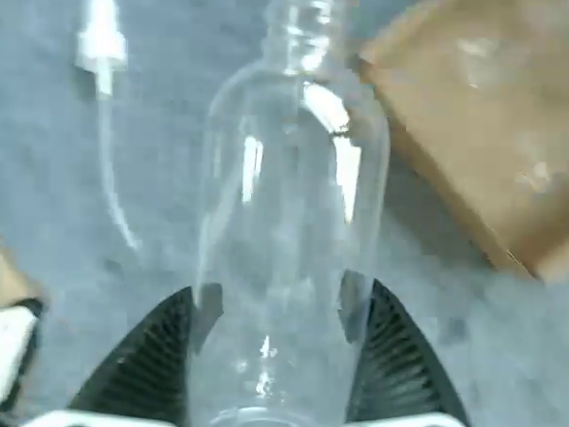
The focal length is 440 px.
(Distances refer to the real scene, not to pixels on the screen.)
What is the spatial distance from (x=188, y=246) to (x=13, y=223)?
0.10 m

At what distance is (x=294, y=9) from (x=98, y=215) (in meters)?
0.17

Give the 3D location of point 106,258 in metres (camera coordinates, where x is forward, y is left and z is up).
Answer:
(0.251, 0.101, -0.025)

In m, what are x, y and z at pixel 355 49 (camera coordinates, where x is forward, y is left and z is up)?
(0.254, -0.041, 0.096)

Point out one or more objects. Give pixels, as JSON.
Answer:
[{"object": "clear bottle", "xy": [297, 161]}]

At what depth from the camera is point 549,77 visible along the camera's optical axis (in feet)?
0.84

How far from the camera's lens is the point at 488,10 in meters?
0.26

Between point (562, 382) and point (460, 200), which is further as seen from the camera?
point (562, 382)

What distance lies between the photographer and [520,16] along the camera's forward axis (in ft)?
0.84

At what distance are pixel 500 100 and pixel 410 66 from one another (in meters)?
0.06

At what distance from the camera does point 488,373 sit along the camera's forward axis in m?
0.25

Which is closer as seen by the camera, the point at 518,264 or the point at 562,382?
the point at 518,264

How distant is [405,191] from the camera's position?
0.833 feet

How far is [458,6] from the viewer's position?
256 mm

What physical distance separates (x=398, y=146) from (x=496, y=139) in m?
0.06

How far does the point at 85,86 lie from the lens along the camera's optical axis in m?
0.25

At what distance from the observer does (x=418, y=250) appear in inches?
9.99
